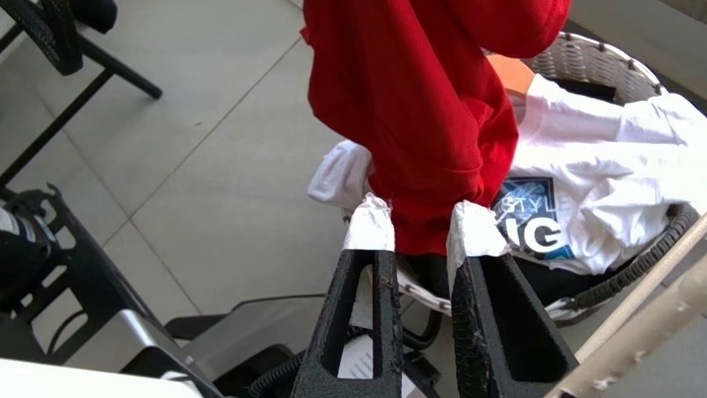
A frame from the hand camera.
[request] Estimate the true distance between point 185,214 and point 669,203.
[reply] Around 94.9 centimetres, point to point.
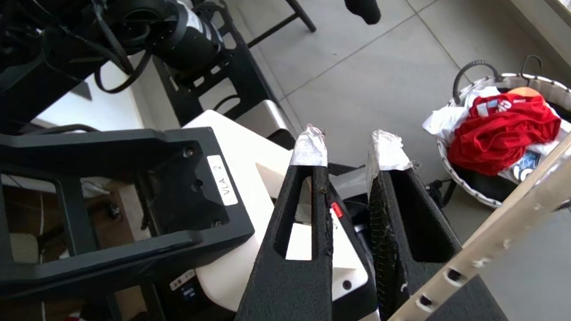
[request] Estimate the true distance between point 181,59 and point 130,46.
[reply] Around 7.8 centimetres, point to point.
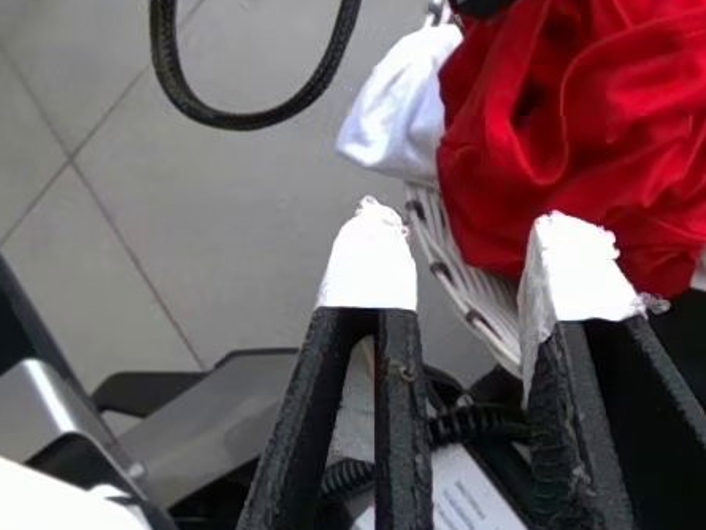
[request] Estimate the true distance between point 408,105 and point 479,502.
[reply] Around 23.0 centimetres, point to point.
